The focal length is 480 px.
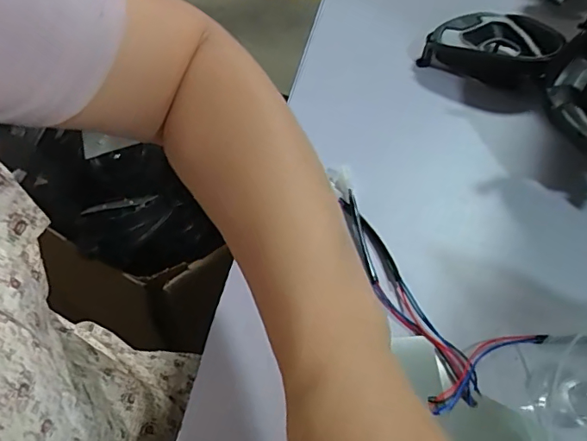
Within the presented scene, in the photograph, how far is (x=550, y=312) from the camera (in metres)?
0.340

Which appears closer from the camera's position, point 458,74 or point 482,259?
point 482,259

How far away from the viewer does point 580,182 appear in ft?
1.480

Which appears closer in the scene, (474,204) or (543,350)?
(543,350)

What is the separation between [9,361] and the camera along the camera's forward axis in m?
0.185

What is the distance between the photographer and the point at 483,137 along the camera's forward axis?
0.498 meters

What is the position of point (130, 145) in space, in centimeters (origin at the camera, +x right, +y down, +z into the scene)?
(-23.8, -10.9, 71.7)

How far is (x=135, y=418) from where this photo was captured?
0.328 m

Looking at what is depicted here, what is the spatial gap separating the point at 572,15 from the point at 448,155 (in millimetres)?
397

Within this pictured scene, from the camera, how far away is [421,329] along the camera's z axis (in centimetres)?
32.4

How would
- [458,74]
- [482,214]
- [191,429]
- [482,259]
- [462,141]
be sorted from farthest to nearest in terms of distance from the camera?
[458,74]
[462,141]
[482,214]
[482,259]
[191,429]

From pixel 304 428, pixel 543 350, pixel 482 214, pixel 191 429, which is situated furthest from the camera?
pixel 482 214

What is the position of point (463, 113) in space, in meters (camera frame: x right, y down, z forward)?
(0.186, -0.116, 0.529)

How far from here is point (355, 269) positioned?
224mm

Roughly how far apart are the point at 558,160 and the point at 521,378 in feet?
0.855

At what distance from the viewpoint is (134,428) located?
1.071 feet

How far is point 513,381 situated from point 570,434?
0.136 ft

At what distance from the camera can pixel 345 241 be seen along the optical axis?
0.757 feet

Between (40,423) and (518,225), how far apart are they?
1.203ft

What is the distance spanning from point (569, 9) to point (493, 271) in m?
0.532

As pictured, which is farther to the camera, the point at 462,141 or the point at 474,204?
the point at 462,141

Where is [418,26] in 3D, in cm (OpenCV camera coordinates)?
(27.4, -42.2, 106.6)

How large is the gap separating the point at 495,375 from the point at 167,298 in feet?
1.493
